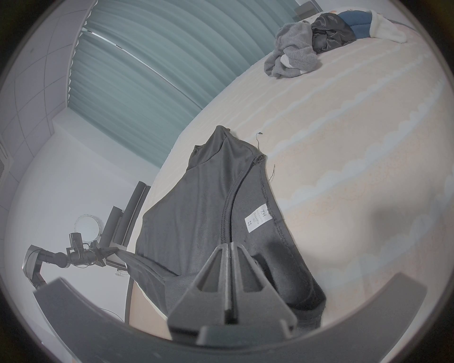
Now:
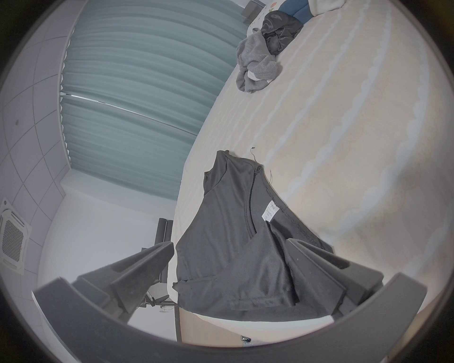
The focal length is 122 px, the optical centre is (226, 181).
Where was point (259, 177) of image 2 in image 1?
[257, 169]
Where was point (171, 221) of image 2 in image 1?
[149, 187]
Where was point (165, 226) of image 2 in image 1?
[143, 191]
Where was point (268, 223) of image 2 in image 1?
[251, 232]
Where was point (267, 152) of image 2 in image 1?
[276, 143]
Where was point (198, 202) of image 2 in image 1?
[178, 176]
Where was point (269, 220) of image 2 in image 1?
[252, 228]
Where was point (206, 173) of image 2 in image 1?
[196, 146]
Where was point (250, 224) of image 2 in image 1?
[227, 223]
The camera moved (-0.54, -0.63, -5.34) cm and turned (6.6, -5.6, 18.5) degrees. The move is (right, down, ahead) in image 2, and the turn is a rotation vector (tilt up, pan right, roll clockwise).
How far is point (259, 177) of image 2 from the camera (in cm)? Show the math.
In image 1: (257, 169)
Lens distortion: small
Without the rotation = (257, 169) rotated by (-6.6, 5.6, -18.5) degrees = (266, 171)
Shift in x = 266 - 259 = 7 px, too small to triangulate
Depth ≈ 21.7 cm
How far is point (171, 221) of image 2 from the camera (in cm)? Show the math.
In image 1: (149, 187)
Lens distortion: too large to triangulate
Depth ≈ 229.5 cm
